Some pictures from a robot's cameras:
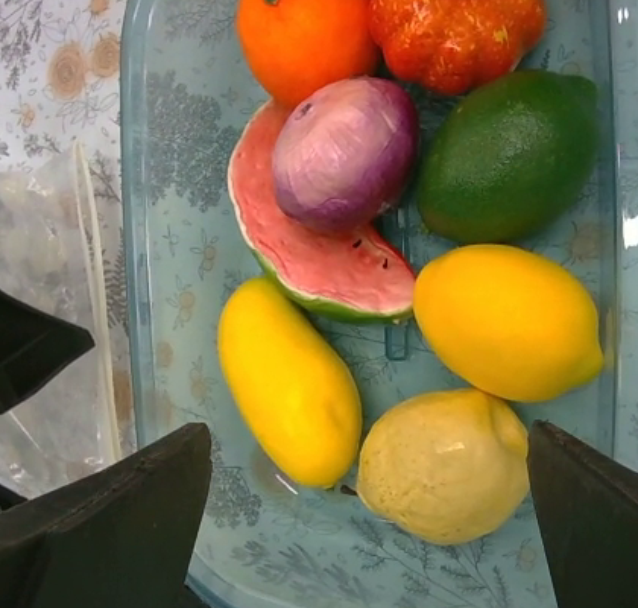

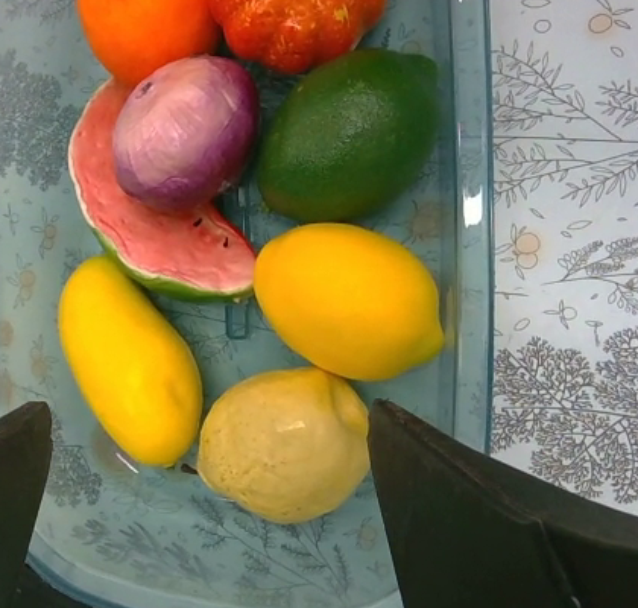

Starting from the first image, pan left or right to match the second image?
right
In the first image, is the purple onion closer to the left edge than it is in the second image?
no
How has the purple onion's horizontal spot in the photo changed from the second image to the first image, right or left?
right
